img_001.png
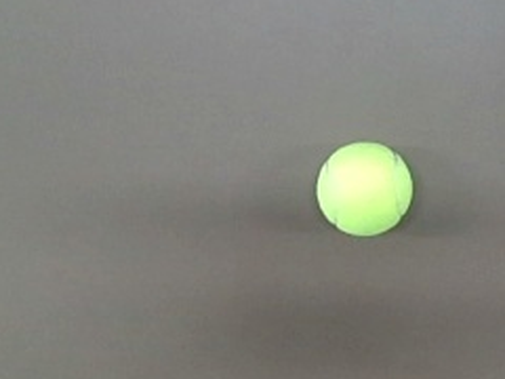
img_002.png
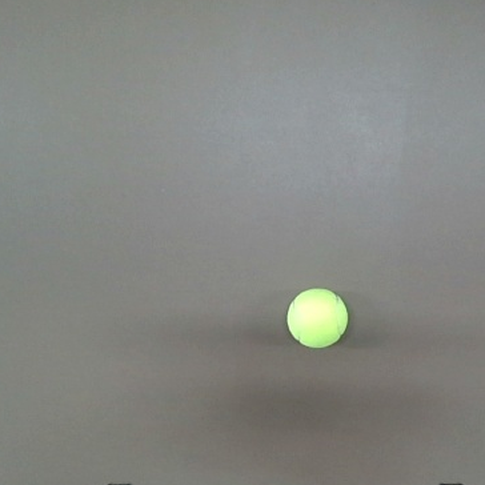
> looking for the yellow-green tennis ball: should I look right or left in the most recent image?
Right.
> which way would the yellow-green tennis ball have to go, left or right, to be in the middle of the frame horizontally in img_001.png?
Left.
